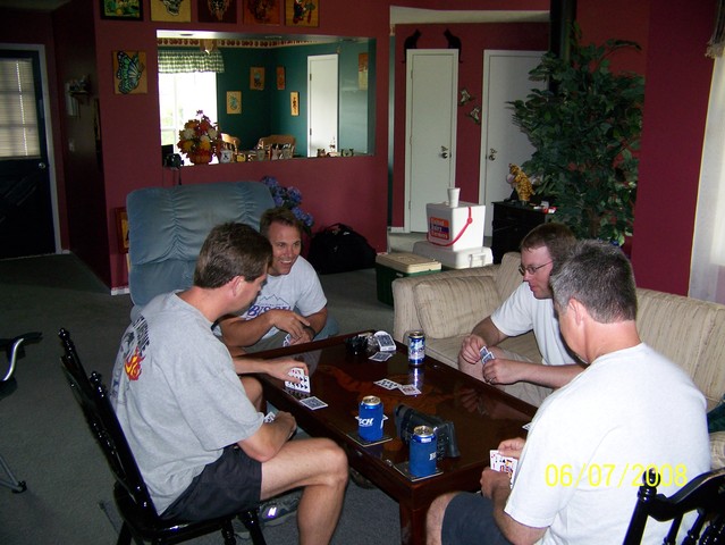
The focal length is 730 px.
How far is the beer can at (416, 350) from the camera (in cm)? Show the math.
Endpoints: (416, 330), (416, 366)
Real size ≈ 14.1 cm
Size in the image = 366 - 330 = 36 px
Depth = focal length * real size / size in the image = 730 * 14.1 / 36 = 285.9 cm
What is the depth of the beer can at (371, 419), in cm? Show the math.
Endpoints: (371, 395), (371, 442)
Real size ≈ 15.1 cm
Size in the image = 442 - 395 = 47 px
Depth = focal length * real size / size in the image = 730 * 15.1 / 47 = 234.5 cm
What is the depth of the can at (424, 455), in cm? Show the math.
Endpoints: (422, 425), (422, 478)
Real size ≈ 14.7 cm
Size in the image = 478 - 425 = 53 px
Depth = focal length * real size / size in the image = 730 * 14.7 / 53 = 202.5 cm
